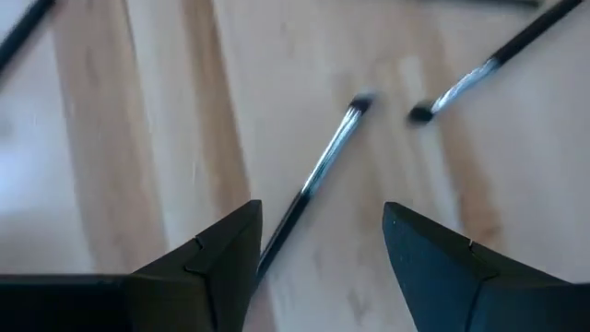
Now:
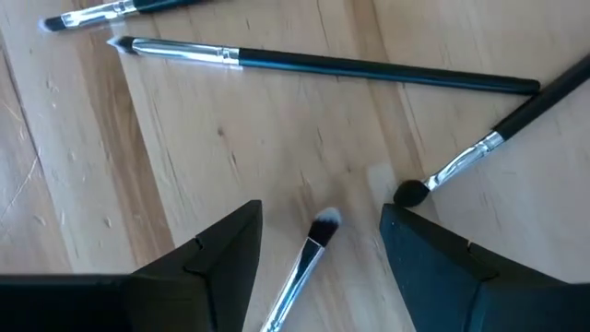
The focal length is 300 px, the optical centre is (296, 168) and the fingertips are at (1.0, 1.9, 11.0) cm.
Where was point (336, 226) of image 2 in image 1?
[371, 101]
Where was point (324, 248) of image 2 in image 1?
[360, 113]
